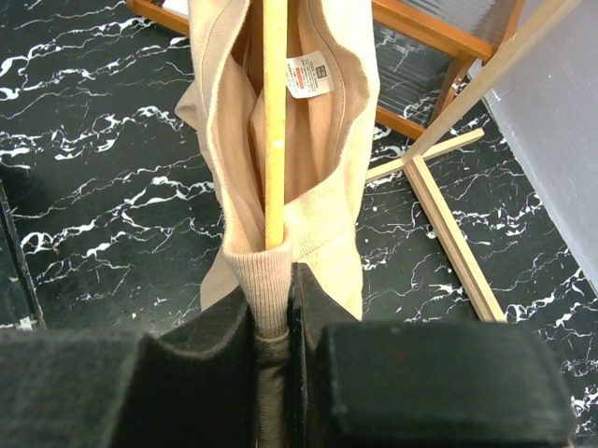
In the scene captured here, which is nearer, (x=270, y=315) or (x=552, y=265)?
(x=270, y=315)

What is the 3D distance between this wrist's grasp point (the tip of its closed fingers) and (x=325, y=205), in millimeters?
32

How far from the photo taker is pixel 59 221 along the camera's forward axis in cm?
46.6

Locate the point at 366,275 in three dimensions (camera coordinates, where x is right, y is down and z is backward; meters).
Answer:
(0.091, 0.066, -0.500)

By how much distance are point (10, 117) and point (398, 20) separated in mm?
517

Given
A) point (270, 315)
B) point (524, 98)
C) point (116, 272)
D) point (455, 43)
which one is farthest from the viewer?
point (524, 98)

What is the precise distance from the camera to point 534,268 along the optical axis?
536 millimetres

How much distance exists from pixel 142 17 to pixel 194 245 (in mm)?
366

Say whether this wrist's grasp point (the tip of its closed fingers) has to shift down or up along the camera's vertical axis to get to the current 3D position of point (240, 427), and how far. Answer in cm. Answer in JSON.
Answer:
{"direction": "down", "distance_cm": 2.5}

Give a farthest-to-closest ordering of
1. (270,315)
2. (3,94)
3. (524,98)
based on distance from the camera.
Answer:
(524,98)
(3,94)
(270,315)

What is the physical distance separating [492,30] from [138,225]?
50.3cm

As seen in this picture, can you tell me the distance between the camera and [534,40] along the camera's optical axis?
29.2cm

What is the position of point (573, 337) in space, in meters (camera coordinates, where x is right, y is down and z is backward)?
(0.390, 0.157, -0.518)

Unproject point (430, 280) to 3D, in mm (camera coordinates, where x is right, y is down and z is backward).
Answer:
(182, 74, -510)

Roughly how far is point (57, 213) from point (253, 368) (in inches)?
18.77

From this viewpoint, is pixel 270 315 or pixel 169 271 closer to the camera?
pixel 270 315

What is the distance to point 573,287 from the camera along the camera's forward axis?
1.760ft

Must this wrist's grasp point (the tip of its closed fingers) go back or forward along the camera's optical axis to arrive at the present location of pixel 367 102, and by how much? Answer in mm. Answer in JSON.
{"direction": "forward", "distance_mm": 25}

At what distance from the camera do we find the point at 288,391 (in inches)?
4.48

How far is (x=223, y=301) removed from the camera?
103 millimetres

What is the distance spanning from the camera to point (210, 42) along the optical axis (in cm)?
16.3

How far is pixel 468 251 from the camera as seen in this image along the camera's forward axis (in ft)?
1.581

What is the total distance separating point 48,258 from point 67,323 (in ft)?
0.282

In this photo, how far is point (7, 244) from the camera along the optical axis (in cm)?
45.1

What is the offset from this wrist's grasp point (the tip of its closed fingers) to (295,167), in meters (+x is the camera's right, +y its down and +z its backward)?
(0.006, -0.047, -0.037)

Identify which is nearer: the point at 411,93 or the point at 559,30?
the point at 559,30

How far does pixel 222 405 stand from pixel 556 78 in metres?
0.619
